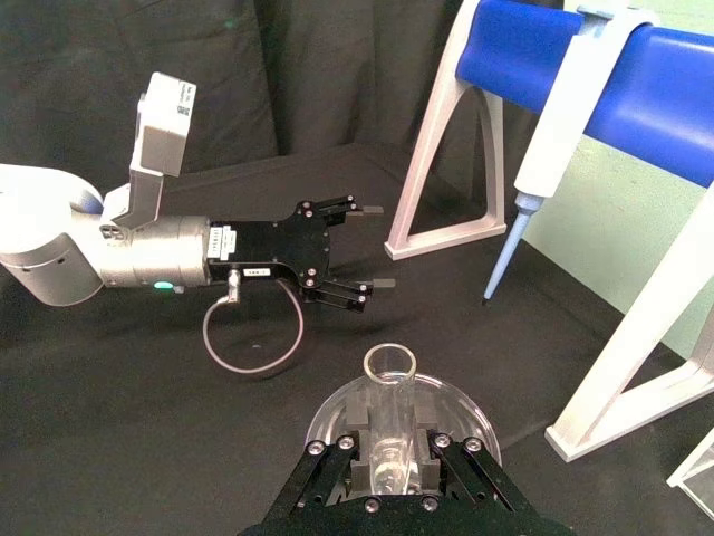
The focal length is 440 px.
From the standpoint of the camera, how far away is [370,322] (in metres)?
0.45

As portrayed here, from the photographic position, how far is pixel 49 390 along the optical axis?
0.38 meters

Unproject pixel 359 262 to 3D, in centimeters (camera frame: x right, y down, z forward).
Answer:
(0.4, -0.7, 52.6)

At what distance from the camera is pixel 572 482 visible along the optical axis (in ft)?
1.04

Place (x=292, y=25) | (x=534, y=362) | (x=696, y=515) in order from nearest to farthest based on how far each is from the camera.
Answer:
(x=696, y=515)
(x=534, y=362)
(x=292, y=25)

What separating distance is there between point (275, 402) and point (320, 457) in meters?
0.24

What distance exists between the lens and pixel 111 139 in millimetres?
652

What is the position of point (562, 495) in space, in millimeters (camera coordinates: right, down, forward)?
(147, 161, 310)

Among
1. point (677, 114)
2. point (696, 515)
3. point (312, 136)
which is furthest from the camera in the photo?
point (312, 136)

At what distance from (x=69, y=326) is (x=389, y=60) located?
0.61m

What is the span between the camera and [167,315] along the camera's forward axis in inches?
17.84

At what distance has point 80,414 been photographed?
1.190ft

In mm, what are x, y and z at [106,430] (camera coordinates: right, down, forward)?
(-201, 130, 351)

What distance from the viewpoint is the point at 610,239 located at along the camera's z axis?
77.1 centimetres

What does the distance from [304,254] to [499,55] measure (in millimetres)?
236

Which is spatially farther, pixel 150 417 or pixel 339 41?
pixel 339 41

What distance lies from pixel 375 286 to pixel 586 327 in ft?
0.77

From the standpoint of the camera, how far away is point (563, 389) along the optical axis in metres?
0.38

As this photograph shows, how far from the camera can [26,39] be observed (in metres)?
0.55

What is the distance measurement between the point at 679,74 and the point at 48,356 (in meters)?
0.54

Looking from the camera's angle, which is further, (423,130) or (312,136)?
(312,136)

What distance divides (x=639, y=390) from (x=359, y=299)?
0.24m

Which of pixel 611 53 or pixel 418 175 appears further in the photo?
pixel 418 175
